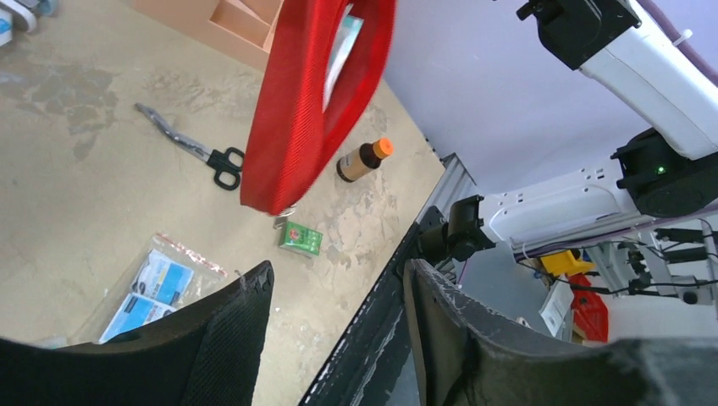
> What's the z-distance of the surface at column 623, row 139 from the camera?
Its depth is about 0.680 metres.
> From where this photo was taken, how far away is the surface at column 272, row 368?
0.431 metres.
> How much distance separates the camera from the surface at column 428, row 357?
That's 0.120 metres.
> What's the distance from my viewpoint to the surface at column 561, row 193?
Its depth is about 0.490 metres.
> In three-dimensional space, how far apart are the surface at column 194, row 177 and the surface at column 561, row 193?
~0.478 metres
